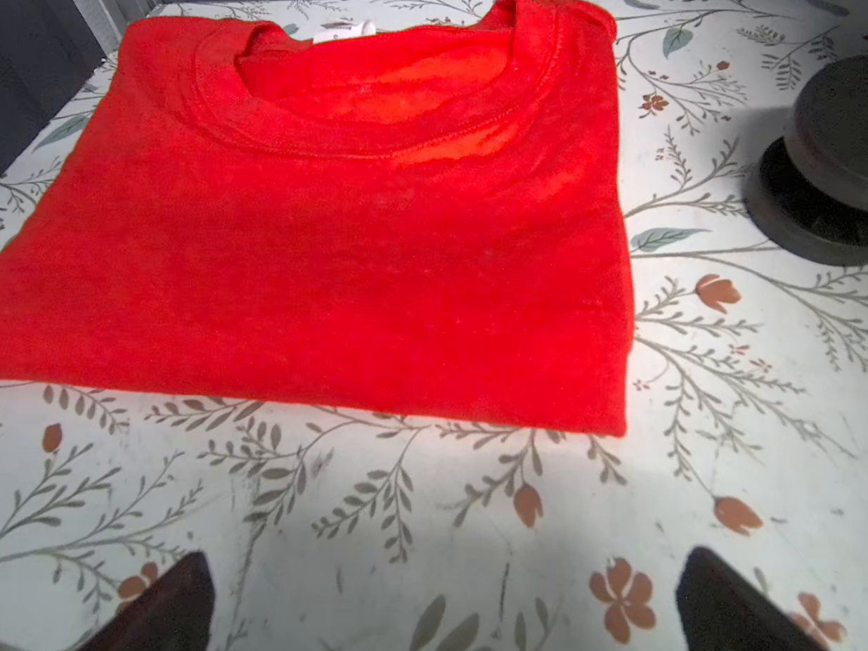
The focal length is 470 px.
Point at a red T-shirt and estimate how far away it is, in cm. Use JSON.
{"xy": [329, 225], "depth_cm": 18.0}
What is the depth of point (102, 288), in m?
0.168
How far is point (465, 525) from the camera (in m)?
0.134
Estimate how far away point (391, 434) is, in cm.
15.0
